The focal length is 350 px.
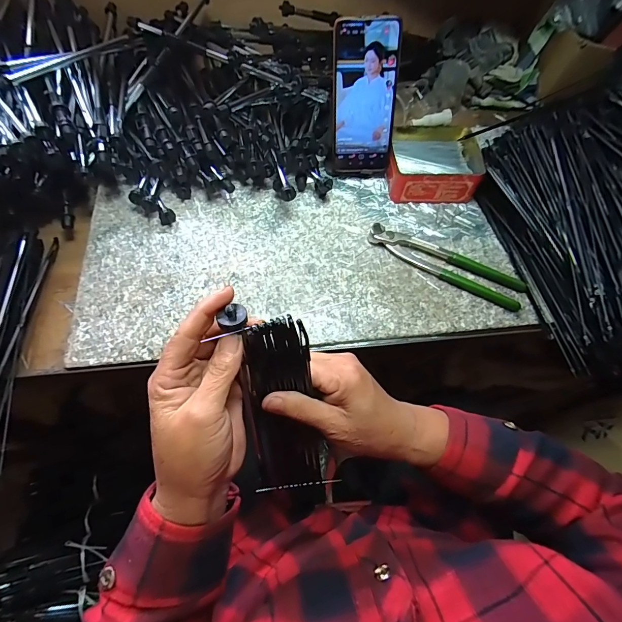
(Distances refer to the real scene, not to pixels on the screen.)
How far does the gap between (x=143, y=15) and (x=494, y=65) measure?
623mm

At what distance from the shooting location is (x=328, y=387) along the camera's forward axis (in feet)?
0.866

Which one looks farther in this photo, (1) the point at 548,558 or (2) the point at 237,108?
(2) the point at 237,108

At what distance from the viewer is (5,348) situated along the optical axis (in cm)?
38.1

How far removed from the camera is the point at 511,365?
0.737 m

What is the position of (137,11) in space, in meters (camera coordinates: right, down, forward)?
(-0.292, -0.505, 0.596)

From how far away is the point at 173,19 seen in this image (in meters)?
0.572

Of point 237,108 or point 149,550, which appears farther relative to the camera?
point 237,108

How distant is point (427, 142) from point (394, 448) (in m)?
0.445

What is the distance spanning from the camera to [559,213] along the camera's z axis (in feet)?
1.429

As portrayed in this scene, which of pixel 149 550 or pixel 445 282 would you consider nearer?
pixel 149 550

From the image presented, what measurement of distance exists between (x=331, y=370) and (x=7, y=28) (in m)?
0.643

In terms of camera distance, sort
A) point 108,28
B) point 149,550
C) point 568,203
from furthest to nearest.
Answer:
point 108,28 > point 568,203 > point 149,550

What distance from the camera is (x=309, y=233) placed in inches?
18.51

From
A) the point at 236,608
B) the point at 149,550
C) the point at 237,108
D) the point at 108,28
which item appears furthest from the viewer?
the point at 108,28

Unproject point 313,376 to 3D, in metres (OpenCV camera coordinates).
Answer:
(0.002, 0.049, 0.266)

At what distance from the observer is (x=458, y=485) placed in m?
0.293

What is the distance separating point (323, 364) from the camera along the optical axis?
27.0 cm

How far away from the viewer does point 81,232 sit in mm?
489

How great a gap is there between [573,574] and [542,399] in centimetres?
57.9

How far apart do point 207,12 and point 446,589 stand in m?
0.839

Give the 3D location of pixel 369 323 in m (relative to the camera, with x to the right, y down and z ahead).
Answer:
(0.069, 0.015, 0.414)

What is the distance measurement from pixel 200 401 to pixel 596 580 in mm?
251
